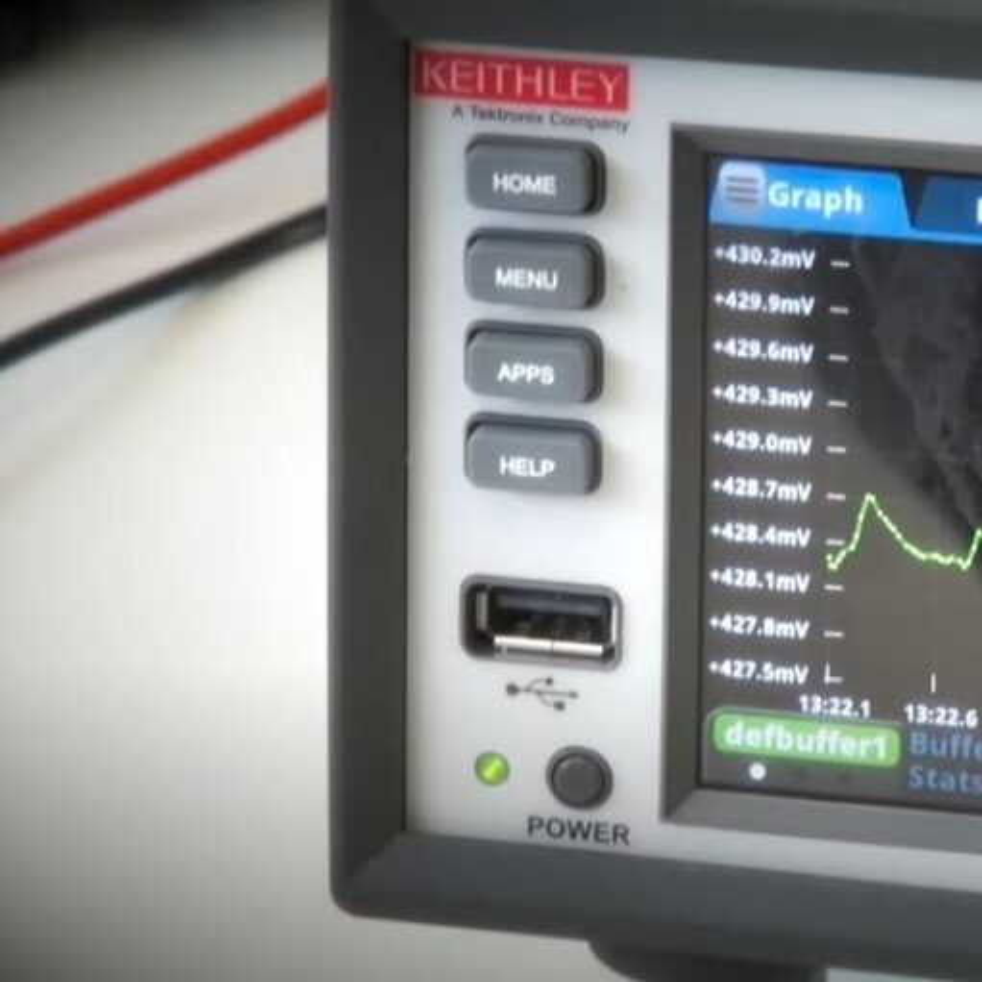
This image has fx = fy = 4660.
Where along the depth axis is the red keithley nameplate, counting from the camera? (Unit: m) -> 0.448
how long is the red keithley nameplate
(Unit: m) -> 0.021
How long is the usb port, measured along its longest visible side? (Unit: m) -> 0.015
